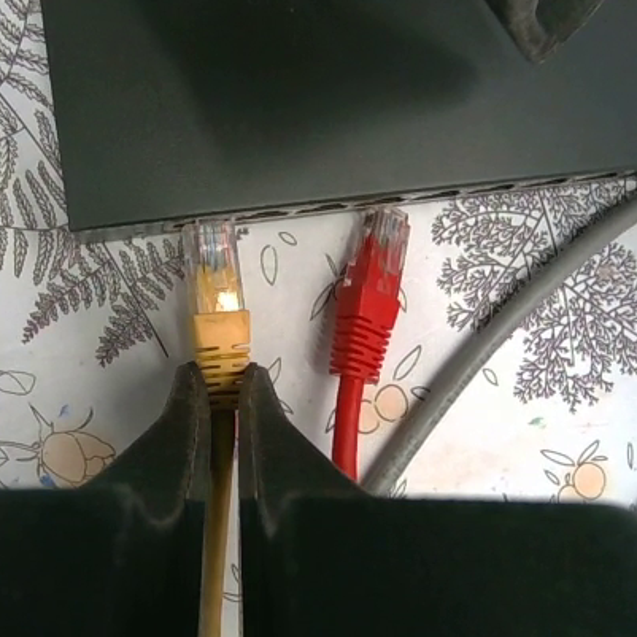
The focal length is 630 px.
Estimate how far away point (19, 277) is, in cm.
15.2
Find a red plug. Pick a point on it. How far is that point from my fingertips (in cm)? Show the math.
Where the fingertips would meet: pixel (228, 382), depth ≈ 14.9 cm
Red plug: pixel (369, 288), depth ≈ 15.1 cm
Ahead = object depth − fingertip depth = 15.1 − 14.9 = 0.2 cm
Right of the fingertips ≈ 3.4 cm
Down from the fingertips ≈ -2.3 cm
Distance = √(ahead² + right² + down²) = √(0.2² + 3.4² + (-2.3)²) = 4.1 cm
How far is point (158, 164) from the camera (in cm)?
13.6
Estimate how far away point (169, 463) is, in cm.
8.8
